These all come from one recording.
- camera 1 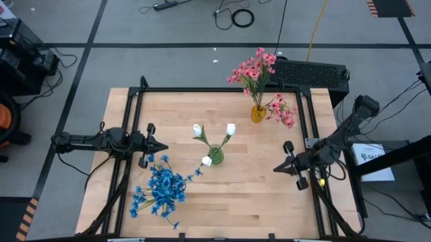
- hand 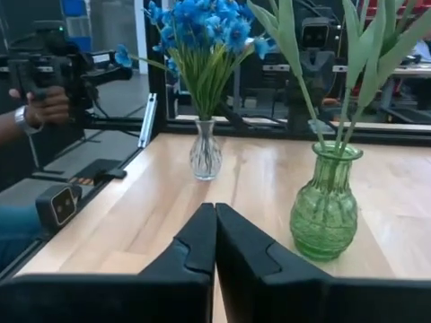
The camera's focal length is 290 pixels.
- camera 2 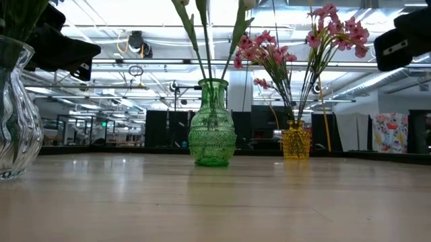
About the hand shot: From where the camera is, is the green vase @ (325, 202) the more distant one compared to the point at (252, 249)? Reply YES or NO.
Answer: YES
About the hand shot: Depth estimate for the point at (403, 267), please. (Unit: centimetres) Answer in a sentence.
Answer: It's 34.9 centimetres away.
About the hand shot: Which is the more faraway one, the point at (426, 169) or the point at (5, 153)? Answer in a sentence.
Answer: The point at (5, 153) is the more distant one.
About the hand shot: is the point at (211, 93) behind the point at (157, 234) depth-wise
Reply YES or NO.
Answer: YES
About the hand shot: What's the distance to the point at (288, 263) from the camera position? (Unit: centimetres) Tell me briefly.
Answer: 6.3 centimetres from the camera.
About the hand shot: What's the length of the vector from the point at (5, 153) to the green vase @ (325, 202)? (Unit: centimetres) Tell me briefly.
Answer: Roughly 248.3 centimetres in a straight line.
